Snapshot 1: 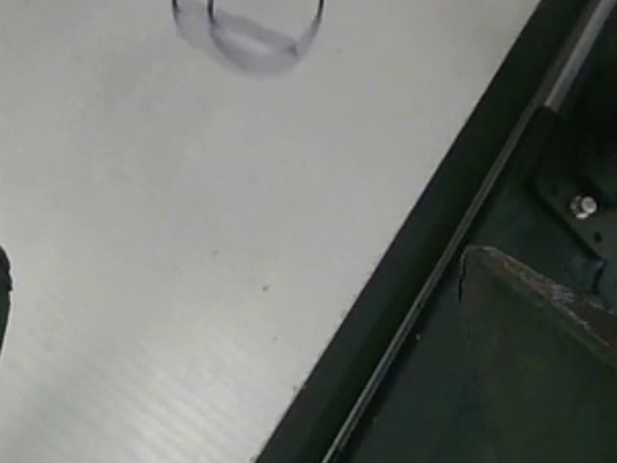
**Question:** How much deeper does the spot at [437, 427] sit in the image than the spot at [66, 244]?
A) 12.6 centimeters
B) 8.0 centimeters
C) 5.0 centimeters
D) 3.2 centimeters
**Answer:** B) 8.0 centimeters

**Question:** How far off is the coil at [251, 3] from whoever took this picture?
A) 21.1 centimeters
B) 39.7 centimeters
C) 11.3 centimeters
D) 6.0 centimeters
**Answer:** B) 39.7 centimeters

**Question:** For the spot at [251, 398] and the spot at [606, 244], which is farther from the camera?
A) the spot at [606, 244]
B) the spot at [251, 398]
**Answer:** A) the spot at [606, 244]

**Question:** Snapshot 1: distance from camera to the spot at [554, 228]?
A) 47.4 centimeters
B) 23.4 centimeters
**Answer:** A) 47.4 centimeters

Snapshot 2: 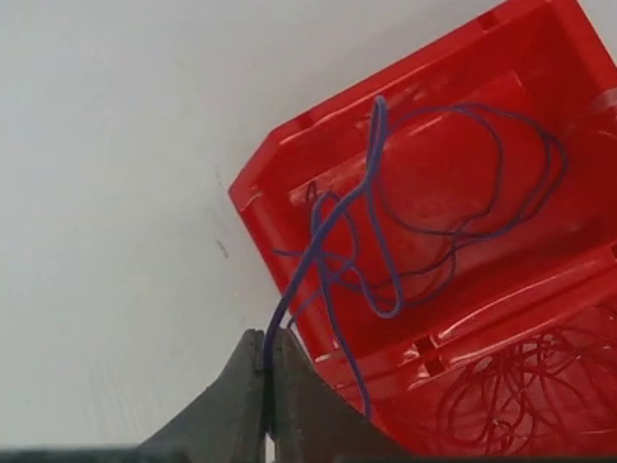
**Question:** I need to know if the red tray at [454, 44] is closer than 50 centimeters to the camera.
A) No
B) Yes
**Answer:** B) Yes

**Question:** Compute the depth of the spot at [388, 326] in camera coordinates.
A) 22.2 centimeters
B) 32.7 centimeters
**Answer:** B) 32.7 centimeters

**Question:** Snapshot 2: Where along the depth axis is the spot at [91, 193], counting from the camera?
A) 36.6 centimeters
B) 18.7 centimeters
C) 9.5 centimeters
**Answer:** A) 36.6 centimeters

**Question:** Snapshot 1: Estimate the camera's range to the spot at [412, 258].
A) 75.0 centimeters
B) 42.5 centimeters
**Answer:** B) 42.5 centimeters

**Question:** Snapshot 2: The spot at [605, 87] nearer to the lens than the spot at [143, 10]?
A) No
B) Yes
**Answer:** B) Yes

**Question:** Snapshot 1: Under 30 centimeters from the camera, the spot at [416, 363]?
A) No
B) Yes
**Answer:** A) No

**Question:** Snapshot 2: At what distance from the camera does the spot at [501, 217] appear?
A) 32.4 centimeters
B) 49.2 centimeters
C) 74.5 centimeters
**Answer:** A) 32.4 centimeters

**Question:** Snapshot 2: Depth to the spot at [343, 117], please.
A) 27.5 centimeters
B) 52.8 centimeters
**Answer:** A) 27.5 centimeters

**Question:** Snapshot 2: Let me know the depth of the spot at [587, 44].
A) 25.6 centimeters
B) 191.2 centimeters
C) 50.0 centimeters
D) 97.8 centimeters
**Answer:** A) 25.6 centimeters

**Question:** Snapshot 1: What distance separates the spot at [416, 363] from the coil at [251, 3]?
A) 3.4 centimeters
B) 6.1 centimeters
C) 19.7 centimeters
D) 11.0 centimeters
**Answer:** C) 19.7 centimeters

